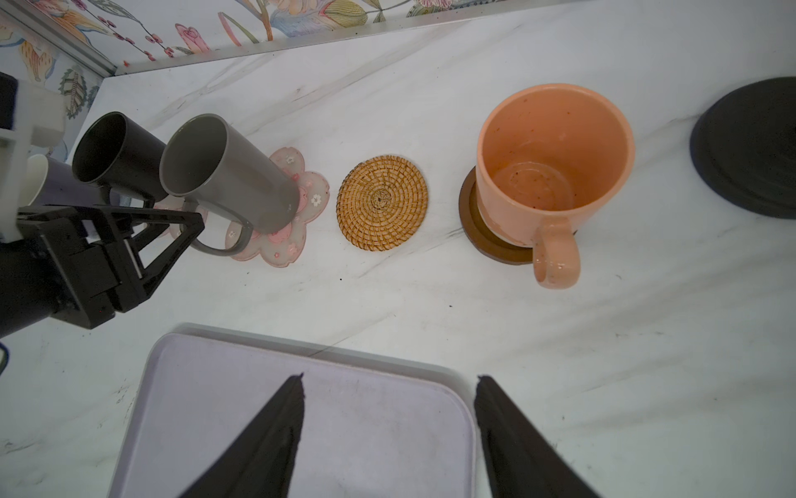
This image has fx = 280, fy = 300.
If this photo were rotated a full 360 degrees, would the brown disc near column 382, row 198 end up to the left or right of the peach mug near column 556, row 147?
left

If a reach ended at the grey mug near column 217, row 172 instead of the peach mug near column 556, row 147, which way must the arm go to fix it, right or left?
right

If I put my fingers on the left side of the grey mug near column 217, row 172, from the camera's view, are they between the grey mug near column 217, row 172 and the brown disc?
no

